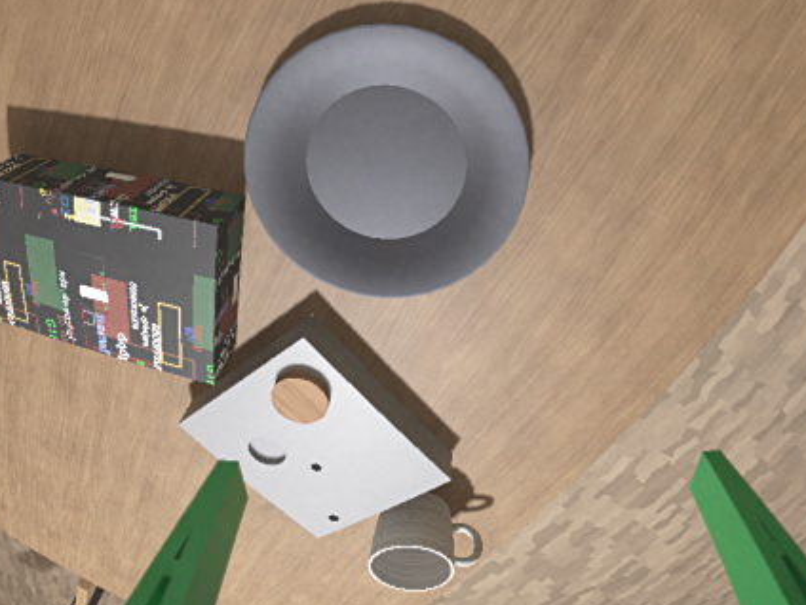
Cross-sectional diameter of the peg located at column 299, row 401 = 2.1 inches
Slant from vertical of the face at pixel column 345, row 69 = 70°
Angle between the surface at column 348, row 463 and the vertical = 90°
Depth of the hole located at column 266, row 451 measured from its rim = 0.3 inches
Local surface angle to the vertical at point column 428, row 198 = 90°
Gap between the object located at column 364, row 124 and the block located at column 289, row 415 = 1.8 inches
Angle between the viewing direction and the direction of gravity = 30°
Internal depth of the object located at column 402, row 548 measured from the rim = 3.2 inches
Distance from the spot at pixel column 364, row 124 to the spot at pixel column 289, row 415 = 10.4 inches
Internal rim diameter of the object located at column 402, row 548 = 3.4 inches
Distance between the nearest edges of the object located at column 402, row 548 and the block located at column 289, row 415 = 0.5 inches
